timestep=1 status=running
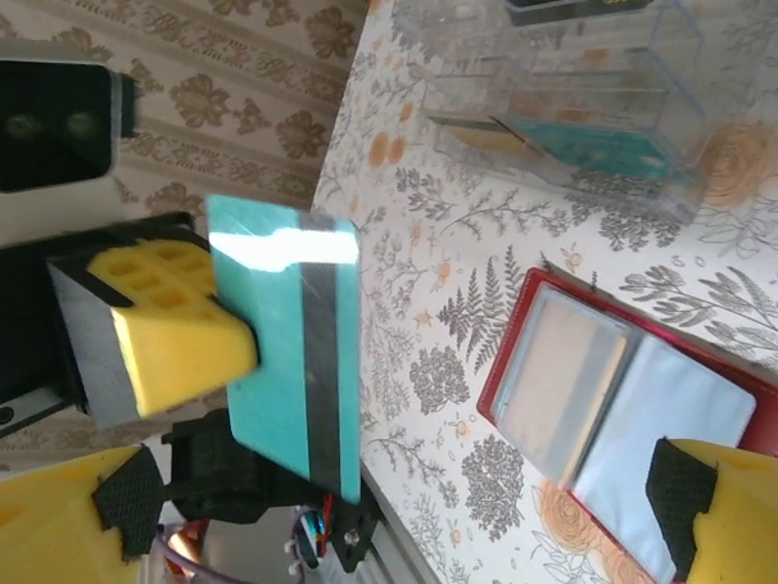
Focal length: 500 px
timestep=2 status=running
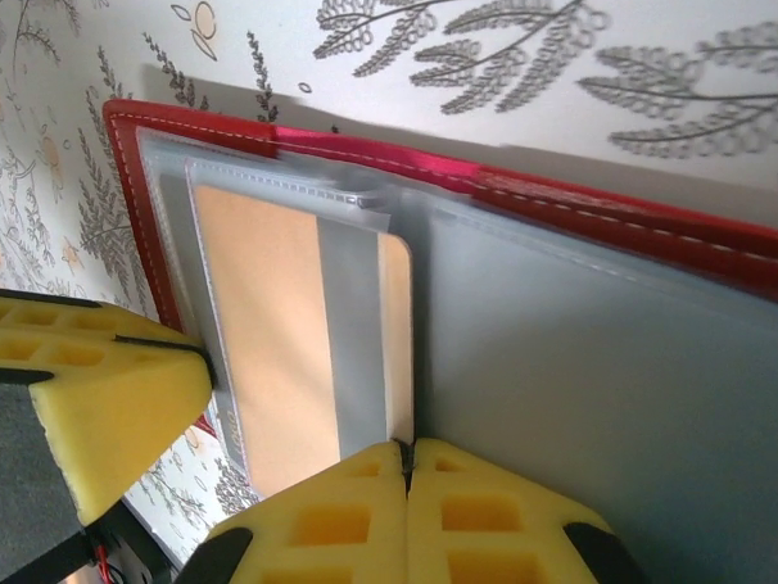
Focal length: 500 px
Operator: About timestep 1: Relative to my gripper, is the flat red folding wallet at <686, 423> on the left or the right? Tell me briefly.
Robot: Hmm, right.
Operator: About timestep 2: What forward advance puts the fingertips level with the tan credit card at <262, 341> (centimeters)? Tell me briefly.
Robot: I'd say 2.4 cm.
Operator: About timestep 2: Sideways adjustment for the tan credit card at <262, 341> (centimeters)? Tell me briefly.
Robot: 3.1 cm to the left.
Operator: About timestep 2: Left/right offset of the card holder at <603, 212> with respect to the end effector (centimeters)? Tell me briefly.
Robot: It's 2.4 cm to the right.
